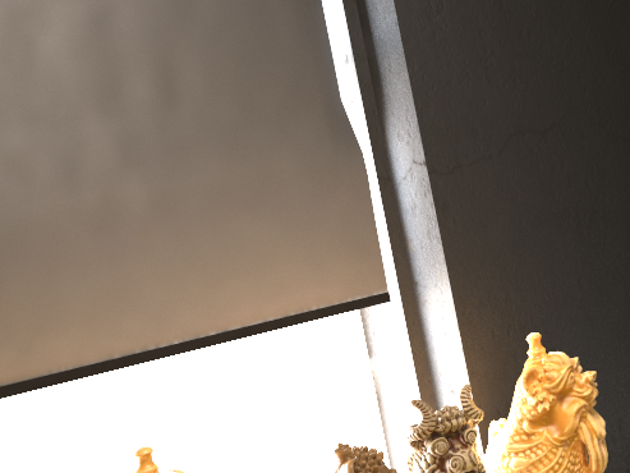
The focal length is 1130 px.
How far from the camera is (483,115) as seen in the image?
3.43m

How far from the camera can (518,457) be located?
2.89 metres

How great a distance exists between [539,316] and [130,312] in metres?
1.23

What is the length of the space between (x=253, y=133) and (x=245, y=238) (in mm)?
308

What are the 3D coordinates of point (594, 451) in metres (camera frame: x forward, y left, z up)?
(2.89, -0.72, -0.55)

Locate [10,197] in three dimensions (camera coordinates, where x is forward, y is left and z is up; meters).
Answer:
(3.01, 0.78, 0.10)

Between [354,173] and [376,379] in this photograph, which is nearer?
[354,173]

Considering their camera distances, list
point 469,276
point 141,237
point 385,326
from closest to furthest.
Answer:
point 141,237
point 469,276
point 385,326

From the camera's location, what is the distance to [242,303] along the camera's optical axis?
3.27 metres

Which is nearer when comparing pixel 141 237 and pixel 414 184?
pixel 141 237

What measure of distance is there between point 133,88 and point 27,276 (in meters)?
0.59

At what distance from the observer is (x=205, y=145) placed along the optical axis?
128 inches

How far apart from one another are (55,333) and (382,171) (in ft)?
3.56

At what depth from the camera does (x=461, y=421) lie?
2.79 m

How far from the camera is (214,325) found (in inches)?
127

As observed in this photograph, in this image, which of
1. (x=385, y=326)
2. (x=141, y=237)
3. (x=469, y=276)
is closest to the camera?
(x=141, y=237)

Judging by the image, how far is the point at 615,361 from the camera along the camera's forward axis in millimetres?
3580

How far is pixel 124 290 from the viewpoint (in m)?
3.13

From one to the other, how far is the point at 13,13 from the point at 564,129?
169cm

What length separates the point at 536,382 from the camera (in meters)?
2.90

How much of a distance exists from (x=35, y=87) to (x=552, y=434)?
1626 millimetres

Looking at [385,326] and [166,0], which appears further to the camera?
[385,326]

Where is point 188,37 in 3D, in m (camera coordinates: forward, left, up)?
(3.27, 0.36, 0.57)
